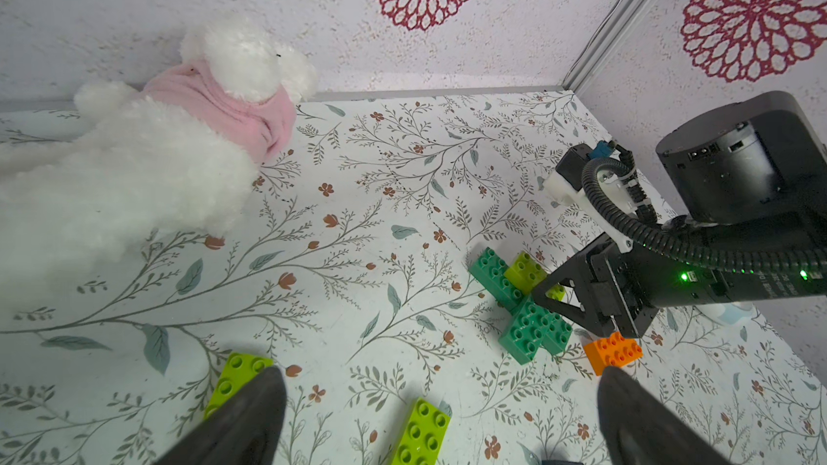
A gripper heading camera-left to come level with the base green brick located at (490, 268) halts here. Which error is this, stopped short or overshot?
Overshot
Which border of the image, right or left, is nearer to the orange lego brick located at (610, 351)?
Right
